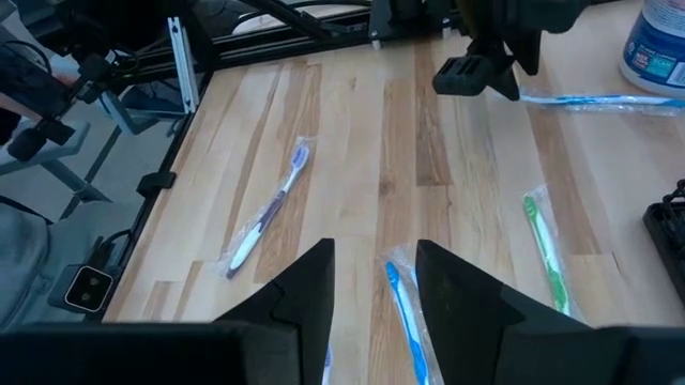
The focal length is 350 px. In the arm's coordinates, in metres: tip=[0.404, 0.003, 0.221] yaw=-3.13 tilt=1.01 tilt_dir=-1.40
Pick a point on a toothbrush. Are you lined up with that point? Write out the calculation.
Toothbrush: at (301, 155)
Spot straight below the gripper: (421, 373)
Offset right in the image ≈ -0.119 m
Offset up in the image ≈ 0.250 m
Image right, in the arm's axes = (cos(yaw), sin(yaw)) = (cos(-3.13), sin(-3.13)) = (-1.000, -0.012)
Image up, in the arm's axes = (-sin(yaw), cos(yaw)) = (0.012, -1.000)
Move = offset right · image right + offset up · image up = -0.119 · (-1.000, -0.012) + 0.250 · (0.012, -1.000) = (0.122, -0.249) m
Target = tip + move = (0.404, 0.003) + (0.122, -0.249) = (0.526, -0.246) m
Length of the move = √(0.122² + (-0.249)²) = 0.277 m
Lined up (within 0.02 m)? 0.277 ≥ 0.02, so no
